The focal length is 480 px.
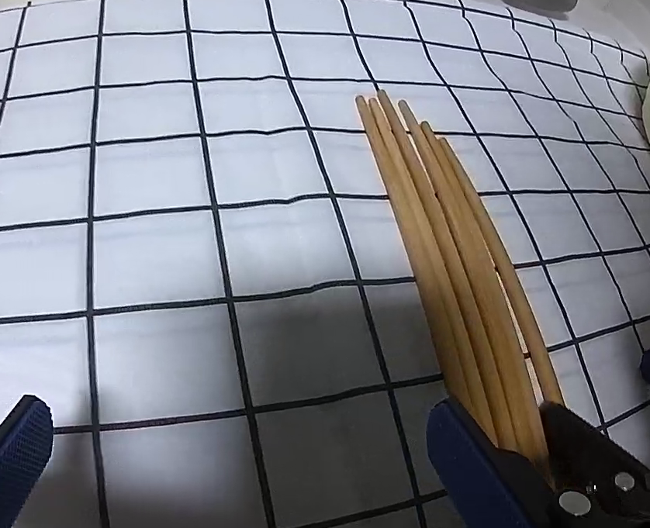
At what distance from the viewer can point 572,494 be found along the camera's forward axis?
0.072m

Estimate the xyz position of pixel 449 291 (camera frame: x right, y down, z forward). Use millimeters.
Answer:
(47, 10, 176)

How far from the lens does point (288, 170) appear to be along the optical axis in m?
0.191

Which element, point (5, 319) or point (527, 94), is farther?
point (527, 94)

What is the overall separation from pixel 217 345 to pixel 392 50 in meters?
0.201

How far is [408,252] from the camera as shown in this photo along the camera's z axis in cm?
18.2

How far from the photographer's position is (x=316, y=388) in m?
0.147

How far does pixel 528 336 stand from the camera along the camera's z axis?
0.574 feet

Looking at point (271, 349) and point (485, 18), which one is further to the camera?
point (485, 18)

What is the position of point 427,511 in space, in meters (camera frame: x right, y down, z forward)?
(0.035, 0.076, 0.133)

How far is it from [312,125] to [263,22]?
3.26 inches

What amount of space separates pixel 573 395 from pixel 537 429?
29mm

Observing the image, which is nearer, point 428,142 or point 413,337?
point 413,337

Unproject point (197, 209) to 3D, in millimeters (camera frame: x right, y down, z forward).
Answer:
(-47, -20, 171)

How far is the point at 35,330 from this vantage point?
132mm

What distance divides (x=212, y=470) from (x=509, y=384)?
10.7 cm

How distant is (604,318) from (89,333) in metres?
0.215

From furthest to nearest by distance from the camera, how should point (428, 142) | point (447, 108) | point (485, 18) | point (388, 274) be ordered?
point (485, 18)
point (447, 108)
point (428, 142)
point (388, 274)

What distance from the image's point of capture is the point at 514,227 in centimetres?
20.8

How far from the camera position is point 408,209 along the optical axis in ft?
0.631

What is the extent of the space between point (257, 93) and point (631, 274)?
0.213m

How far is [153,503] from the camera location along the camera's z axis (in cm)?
11.6

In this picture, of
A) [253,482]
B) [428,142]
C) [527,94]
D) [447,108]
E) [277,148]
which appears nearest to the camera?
[253,482]
